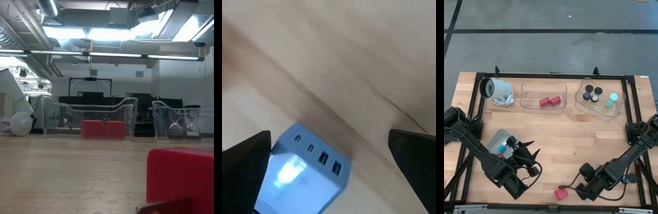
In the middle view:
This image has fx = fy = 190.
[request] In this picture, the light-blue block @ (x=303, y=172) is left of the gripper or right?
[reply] I'd say left.
